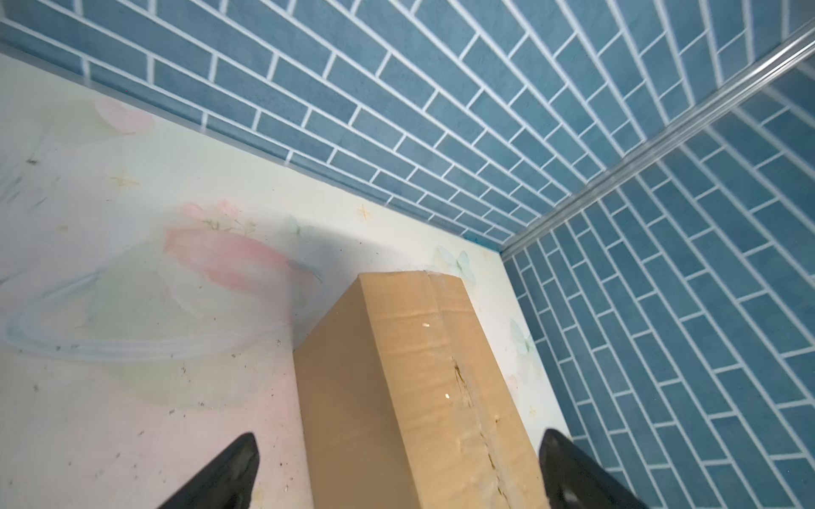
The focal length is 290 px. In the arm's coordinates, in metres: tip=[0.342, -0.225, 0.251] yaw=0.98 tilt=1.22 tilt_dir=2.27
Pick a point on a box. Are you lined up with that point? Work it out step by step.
Box: at (417, 437)
Going straight down, the gripper lands at: (222, 491)
Gap right in the picture ≈ 0.074 m
Gap up in the picture ≈ 0.021 m
Picture right, in the arm's axes = (cos(yaw), sin(yaw)) = (cos(0.98), sin(0.98)) = (0.557, 0.830)
Picture up, in the arm's axes = (-sin(yaw), cos(yaw)) = (-0.830, 0.557)
Move = gap right · picture right + gap up · picture up = 0.074 · (0.557, 0.830) + 0.021 · (-0.830, 0.557) = (0.024, 0.073) m
Goal = tip + move = (0.342, -0.225) + (0.024, 0.073) = (0.366, -0.152) m
Length of the move = √(0.024² + 0.073²) = 0.077 m
Lined up (within 0.02 m)? 0.077 ≥ 0.02, so no
